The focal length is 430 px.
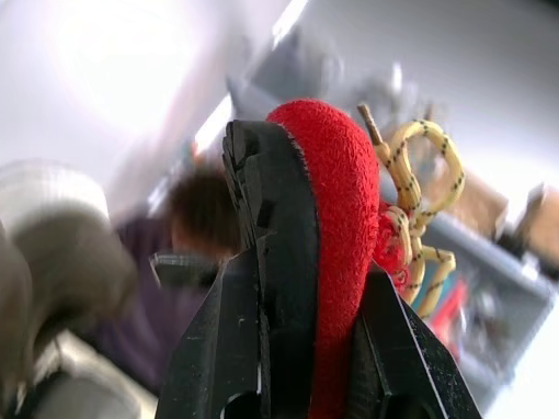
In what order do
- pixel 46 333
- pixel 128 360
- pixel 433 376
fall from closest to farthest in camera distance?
1. pixel 433 376
2. pixel 46 333
3. pixel 128 360

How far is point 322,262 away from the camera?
0.069 meters

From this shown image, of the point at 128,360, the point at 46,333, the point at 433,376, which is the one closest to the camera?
the point at 433,376

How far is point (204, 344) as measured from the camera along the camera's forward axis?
6.3 centimetres

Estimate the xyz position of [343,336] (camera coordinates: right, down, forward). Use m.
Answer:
(0.010, 0.020, 0.070)

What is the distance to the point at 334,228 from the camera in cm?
7.1

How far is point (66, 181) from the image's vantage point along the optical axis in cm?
25.2

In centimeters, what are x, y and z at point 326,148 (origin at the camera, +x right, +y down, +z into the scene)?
(0.8, -1.1, 7.8)

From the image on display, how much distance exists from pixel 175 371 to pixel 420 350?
0.118 ft

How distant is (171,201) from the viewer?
2.874 ft

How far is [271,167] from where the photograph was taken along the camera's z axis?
80mm

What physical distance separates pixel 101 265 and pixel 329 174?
0.183m

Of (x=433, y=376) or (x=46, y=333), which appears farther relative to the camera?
(x=46, y=333)

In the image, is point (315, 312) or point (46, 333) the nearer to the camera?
point (315, 312)

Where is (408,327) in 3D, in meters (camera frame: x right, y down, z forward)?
(0.020, 0.018, 0.068)

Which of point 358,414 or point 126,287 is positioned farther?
point 126,287

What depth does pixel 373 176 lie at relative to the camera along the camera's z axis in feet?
0.252

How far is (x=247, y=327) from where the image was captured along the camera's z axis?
64mm

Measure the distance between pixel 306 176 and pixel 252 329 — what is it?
28 mm

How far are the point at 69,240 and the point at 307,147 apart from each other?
184mm

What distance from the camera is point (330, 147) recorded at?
0.078 meters
